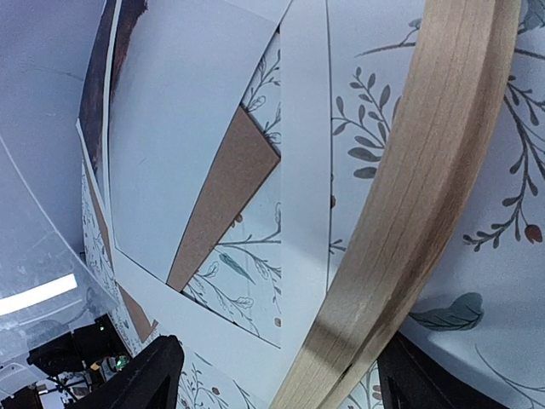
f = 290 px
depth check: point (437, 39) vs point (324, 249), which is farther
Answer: Point (324, 249).
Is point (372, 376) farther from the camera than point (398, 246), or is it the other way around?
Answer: Point (372, 376).
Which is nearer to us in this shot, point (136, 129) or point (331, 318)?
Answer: Point (331, 318).
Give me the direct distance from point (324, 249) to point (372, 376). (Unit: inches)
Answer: 2.3 in.
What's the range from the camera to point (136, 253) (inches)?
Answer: 10.1 in.
